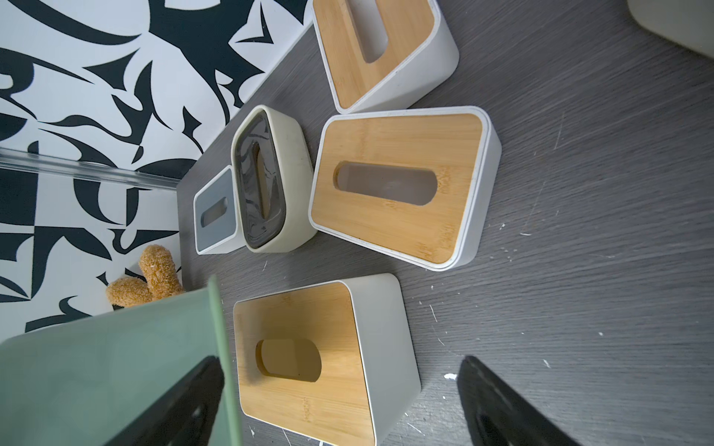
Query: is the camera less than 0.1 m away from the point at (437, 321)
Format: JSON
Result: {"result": false}
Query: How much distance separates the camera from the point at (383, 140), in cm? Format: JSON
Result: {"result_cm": 24.4}
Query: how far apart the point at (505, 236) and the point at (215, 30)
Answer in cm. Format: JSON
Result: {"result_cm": 52.4}
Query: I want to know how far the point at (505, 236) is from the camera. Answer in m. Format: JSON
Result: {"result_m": 0.223}
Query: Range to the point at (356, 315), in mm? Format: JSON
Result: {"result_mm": 211}
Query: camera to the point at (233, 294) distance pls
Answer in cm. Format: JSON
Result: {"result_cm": 54.3}
